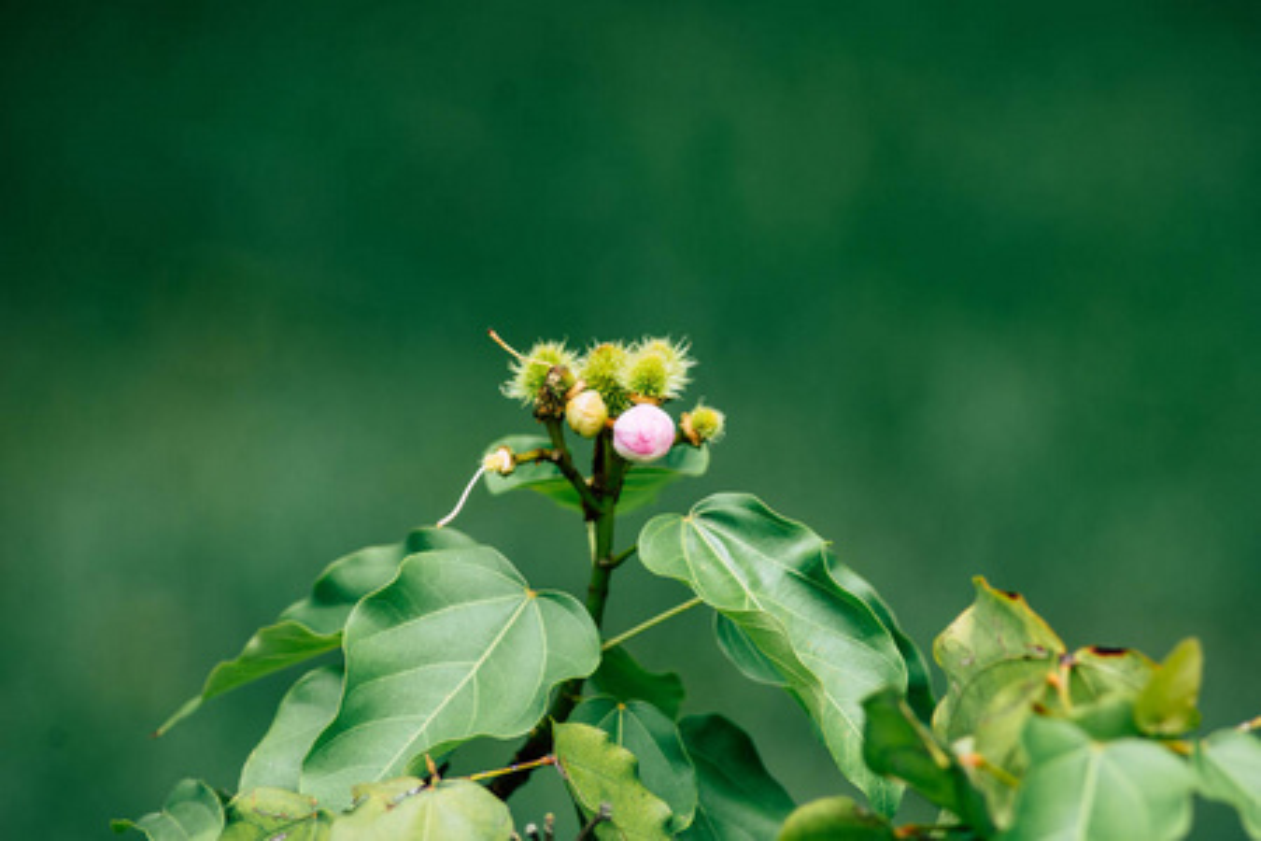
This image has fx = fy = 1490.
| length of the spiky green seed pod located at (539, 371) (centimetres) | 2.8 |
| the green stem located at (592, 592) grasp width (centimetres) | 0.7 |
